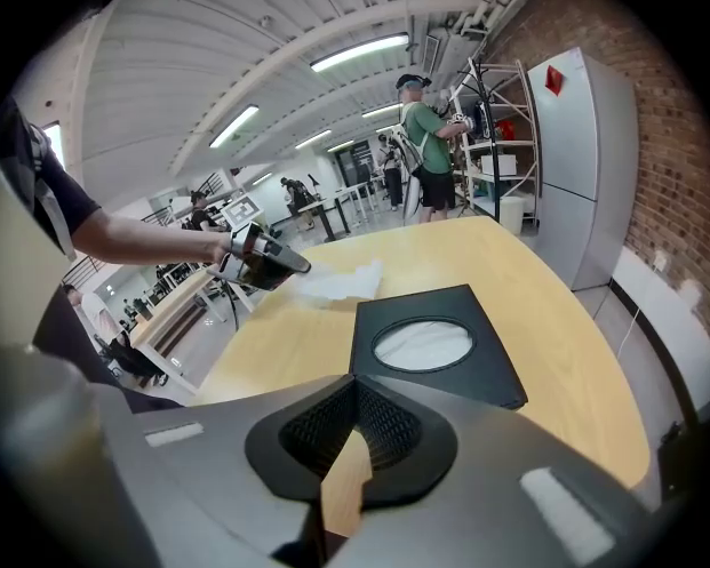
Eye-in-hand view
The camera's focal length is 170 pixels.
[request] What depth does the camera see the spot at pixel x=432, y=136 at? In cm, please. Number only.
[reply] 106.2
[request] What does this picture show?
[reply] A gripper's-eye view of a light wooden table with a black tissue box and a loose white tissue on it, in a large room where several people are working.
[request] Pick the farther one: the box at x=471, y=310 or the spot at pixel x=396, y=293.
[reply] spot at pixel x=396, y=293
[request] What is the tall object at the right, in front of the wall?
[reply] It is a silver-grey refrigerator with two doors.
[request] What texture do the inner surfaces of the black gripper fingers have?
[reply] They have a fine, raised grid-like texture.
